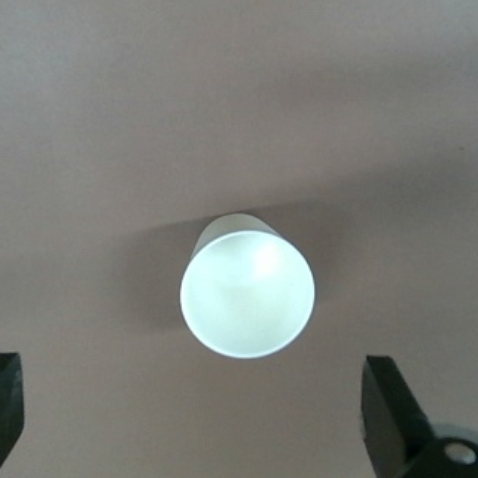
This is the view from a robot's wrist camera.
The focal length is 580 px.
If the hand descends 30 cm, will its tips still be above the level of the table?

Nope.

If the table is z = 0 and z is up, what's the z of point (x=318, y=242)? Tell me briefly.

It's 0.0 cm up.

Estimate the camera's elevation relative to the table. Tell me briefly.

It's 39.6 cm up.

